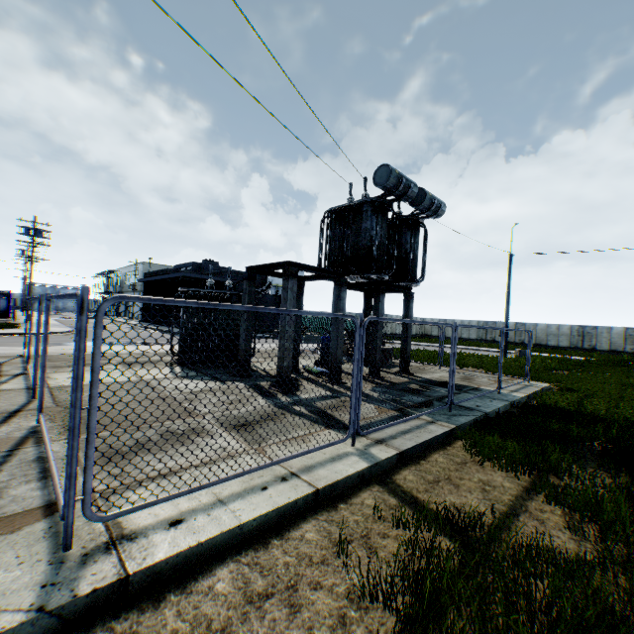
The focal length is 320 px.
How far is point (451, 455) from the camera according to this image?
5609mm

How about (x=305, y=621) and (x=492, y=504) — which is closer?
(x=305, y=621)

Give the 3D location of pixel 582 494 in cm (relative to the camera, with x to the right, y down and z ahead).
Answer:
(347, 232, 414)

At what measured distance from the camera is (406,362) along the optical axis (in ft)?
43.8

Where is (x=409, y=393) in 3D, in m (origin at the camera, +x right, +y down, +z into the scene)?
(2.80, 2.32, 9.59)

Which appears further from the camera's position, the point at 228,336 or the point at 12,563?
the point at 228,336

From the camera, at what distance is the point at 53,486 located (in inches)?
140

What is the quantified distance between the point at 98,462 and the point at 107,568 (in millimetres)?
2084

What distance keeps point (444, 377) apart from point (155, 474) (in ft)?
38.1

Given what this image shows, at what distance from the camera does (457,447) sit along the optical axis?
236 inches

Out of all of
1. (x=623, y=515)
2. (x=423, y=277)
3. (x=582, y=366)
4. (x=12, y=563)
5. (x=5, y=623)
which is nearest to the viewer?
(x=5, y=623)

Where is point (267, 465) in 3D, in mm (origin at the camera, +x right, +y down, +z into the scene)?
(-627, 1892, 4051)

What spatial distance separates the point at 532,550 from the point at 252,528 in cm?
291

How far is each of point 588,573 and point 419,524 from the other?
1.42 metres

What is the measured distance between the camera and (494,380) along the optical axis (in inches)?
516

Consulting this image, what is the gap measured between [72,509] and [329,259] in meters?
10.6

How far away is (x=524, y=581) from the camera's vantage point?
2.87m

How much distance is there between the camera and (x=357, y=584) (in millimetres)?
2715

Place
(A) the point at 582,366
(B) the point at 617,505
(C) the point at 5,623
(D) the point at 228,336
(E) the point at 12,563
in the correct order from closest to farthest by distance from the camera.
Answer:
(C) the point at 5,623, (E) the point at 12,563, (B) the point at 617,505, (D) the point at 228,336, (A) the point at 582,366

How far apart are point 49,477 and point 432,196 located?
13.6m

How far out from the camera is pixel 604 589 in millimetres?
2502

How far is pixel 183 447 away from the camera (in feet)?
15.8

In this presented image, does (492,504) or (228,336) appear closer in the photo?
(492,504)
